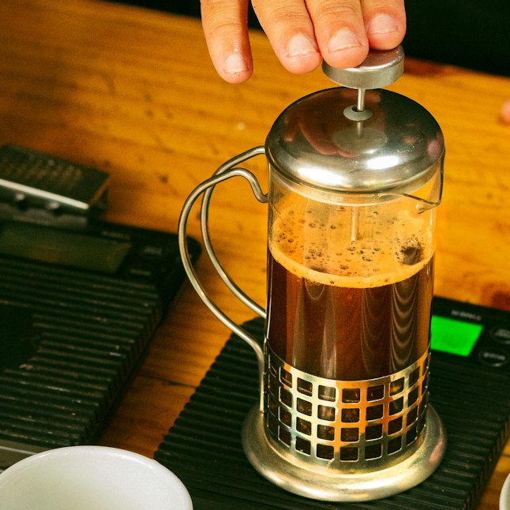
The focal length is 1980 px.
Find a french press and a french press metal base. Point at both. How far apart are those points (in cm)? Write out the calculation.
French press: at (343, 289), depth ≈ 82.4 cm
French press metal base: at (339, 478), depth ≈ 86.3 cm
Offset across the image ≈ 8.2 cm
Depth offset = 86.3 - 82.4 = 3.9 cm
Distance = √(offset across the image² + depth offset²) = √(8.2² + 3.9²) = 9.1 cm
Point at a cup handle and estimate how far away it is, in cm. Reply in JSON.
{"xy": [210, 251], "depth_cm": 86.5}
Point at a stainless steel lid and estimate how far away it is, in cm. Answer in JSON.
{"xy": [357, 133], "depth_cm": 81.0}
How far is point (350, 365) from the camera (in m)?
0.844
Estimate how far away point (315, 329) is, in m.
0.838
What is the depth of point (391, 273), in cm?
83.1
